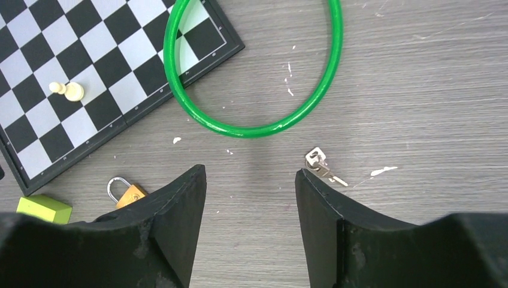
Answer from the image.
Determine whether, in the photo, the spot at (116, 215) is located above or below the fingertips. Below.
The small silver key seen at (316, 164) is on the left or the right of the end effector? right
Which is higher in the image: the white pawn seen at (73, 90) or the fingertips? The white pawn seen at (73, 90).
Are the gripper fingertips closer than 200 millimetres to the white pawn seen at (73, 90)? No.
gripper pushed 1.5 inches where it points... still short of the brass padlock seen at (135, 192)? Yes.
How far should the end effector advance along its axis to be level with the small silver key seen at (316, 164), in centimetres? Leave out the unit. 7.9
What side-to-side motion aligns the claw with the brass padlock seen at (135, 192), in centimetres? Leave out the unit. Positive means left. +13.8
